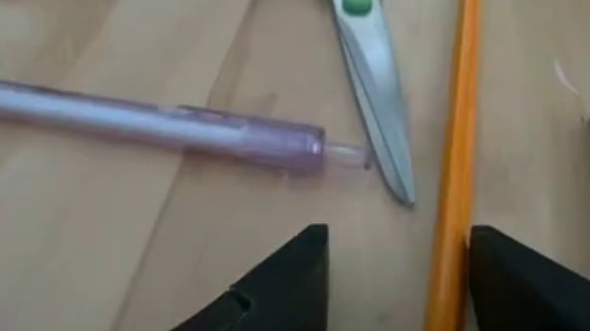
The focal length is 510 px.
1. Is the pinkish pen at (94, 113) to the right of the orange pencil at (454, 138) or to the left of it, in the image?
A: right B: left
B
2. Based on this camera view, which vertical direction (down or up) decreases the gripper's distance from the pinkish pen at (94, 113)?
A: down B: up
B
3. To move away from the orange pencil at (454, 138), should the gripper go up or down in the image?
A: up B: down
B
